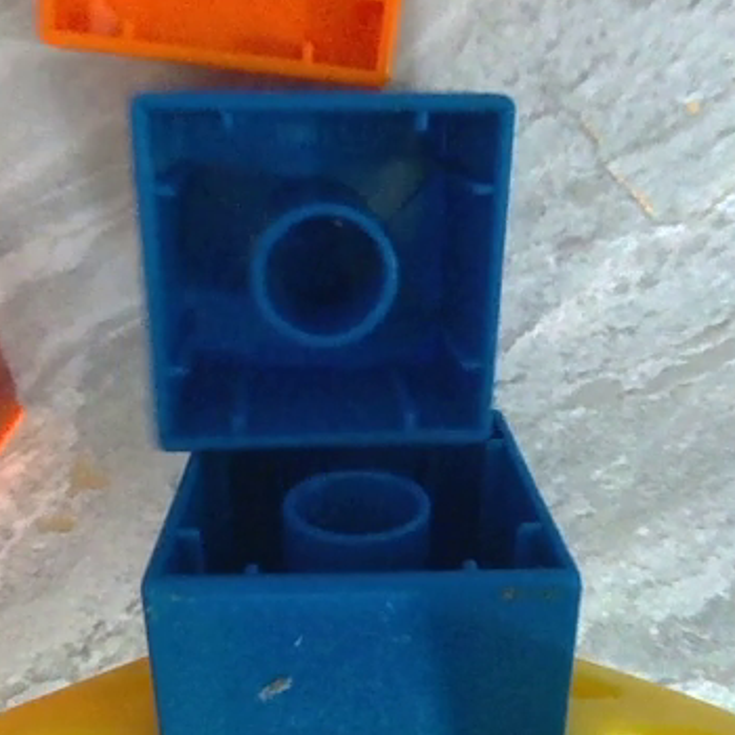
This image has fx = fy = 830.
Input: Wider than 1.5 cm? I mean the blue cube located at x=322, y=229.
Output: yes
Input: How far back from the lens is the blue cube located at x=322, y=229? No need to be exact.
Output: about 0.08 m
